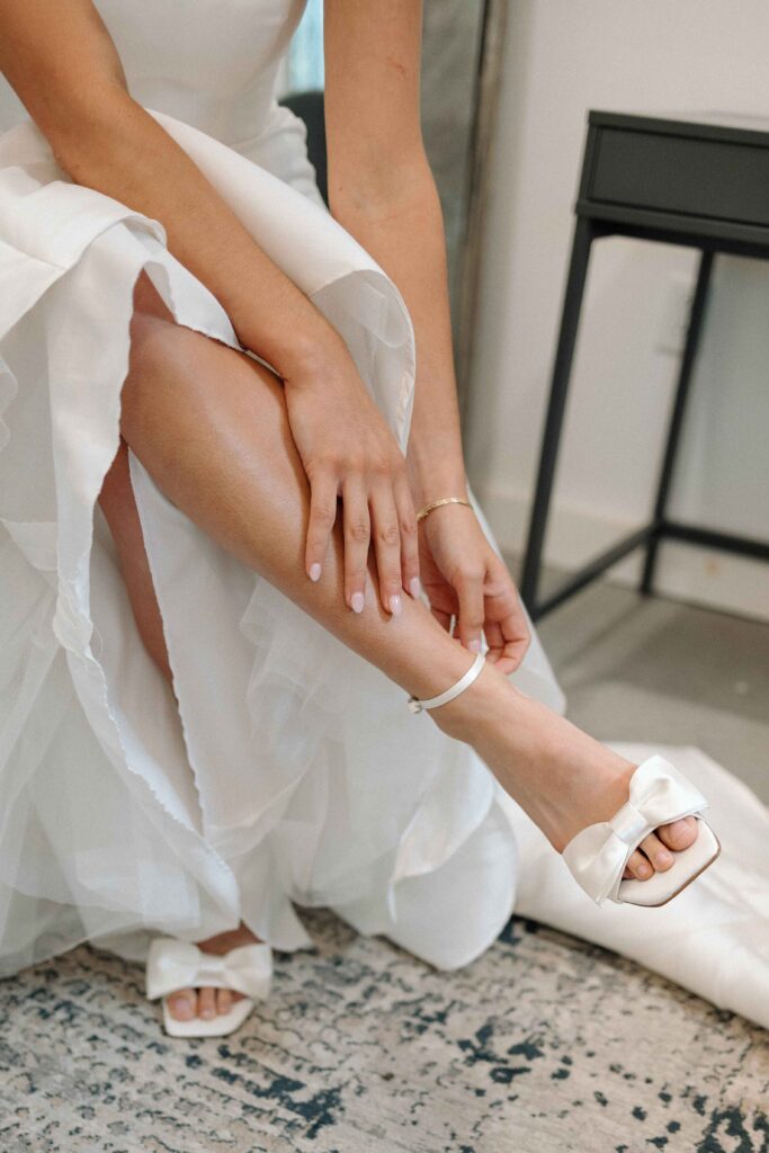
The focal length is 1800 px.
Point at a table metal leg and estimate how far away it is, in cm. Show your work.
Location: (556, 411)
Opposite edges: (531, 618), (583, 217)
Span in the image = √((583 − 531)² + (618 − 217)²) = 404 px
Real span ≈ 59.0 cm
Depth = focal length × real span ÷ span in the image = 1800 × 59.0 ÷ 404 = 262.9 cm
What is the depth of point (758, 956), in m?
2.030
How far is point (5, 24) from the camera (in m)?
1.793
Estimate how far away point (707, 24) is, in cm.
280.4
